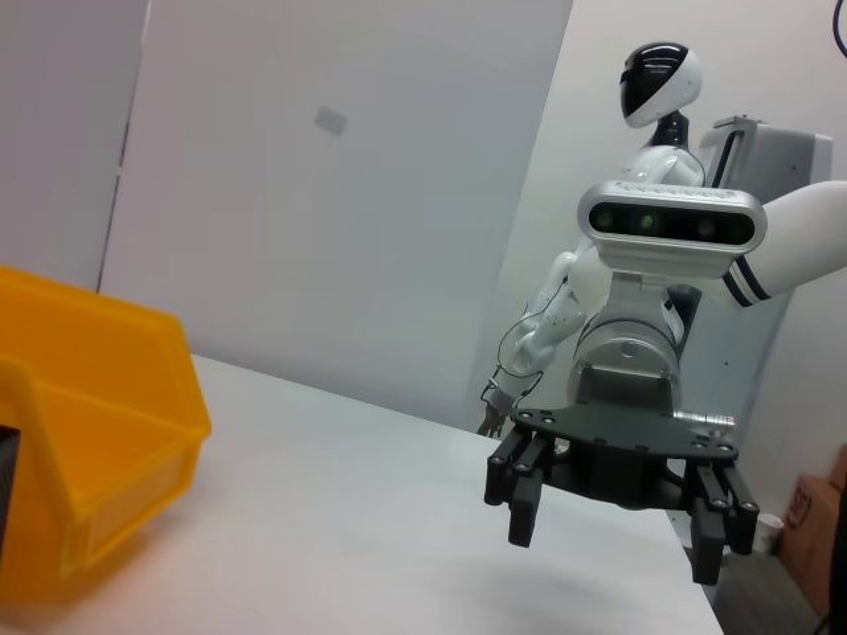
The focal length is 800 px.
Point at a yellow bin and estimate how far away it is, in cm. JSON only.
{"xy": [93, 451], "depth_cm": 47.2}
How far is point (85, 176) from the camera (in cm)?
75.4
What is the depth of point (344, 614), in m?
0.434
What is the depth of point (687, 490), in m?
0.382
